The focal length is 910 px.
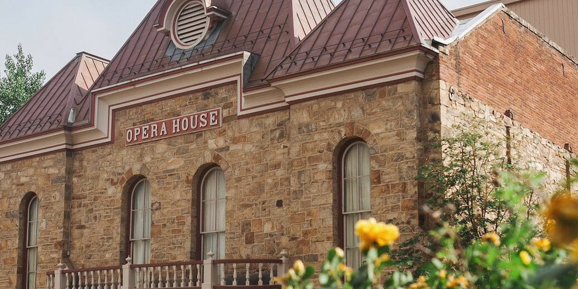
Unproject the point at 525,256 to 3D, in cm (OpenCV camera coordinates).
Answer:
(160, 76, 630)

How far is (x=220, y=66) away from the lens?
19335mm

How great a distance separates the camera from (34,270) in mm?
22699

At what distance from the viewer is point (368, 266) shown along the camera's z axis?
19.1ft

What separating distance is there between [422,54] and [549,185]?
19.5 feet

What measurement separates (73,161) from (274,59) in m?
6.46

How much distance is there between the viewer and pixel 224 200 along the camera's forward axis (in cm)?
1931

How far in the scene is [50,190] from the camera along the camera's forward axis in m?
22.4

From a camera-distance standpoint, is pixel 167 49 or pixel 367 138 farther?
pixel 167 49

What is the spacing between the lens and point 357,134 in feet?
55.4

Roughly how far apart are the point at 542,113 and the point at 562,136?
1310 mm

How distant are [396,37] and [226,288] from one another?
5650 mm

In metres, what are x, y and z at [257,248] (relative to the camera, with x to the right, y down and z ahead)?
(-0.62, 2.06, 18.13)

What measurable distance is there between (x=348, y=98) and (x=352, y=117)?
14.6 inches

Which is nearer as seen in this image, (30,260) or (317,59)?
(317,59)

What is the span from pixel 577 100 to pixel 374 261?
1828 cm

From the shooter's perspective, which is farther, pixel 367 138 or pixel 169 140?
pixel 169 140

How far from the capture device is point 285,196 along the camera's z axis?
59.0ft

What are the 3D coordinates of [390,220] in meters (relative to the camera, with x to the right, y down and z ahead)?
(1.78, 1.33, 16.15)

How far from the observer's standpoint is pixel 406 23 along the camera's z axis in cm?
1686

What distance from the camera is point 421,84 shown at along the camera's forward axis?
16.6 metres
